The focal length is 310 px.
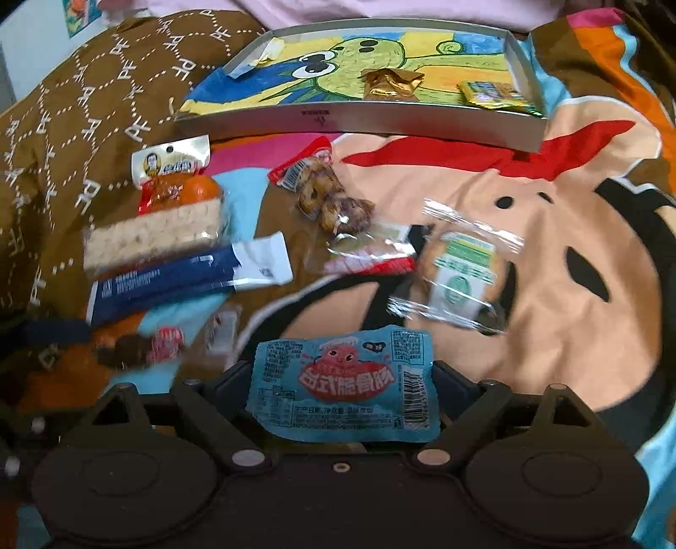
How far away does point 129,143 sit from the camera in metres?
0.250

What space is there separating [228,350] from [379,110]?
0.654 ft

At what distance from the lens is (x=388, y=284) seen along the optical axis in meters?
0.191

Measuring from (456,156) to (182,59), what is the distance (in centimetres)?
34.5

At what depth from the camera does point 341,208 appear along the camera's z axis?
0.648 ft

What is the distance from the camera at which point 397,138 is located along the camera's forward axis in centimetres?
23.1

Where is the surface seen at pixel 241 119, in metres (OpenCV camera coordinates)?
(-0.092, -0.158, 0.249)

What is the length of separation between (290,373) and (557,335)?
0.129m

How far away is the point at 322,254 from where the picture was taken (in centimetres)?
20.1

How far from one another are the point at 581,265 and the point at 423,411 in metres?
0.130

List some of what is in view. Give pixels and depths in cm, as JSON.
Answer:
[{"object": "gold candy", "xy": [390, 82], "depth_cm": 24.5}, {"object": "yellow-green packet", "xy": [490, 95], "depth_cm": 18.5}, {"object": "blue snack packet", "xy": [342, 380], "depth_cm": 13.0}, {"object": "wrapped round cake", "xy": [460, 275], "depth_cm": 15.7}, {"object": "grey tray", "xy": [359, 118], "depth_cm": 22.4}]

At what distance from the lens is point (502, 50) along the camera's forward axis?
0.275 m

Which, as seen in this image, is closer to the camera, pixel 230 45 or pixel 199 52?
pixel 199 52

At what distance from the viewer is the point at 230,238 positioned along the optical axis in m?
0.227

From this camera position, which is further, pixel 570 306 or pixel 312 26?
pixel 312 26

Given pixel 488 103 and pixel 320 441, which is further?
pixel 488 103

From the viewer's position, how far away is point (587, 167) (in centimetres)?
18.7

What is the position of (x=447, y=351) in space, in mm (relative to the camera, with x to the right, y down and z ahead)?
(56, 32, 158)
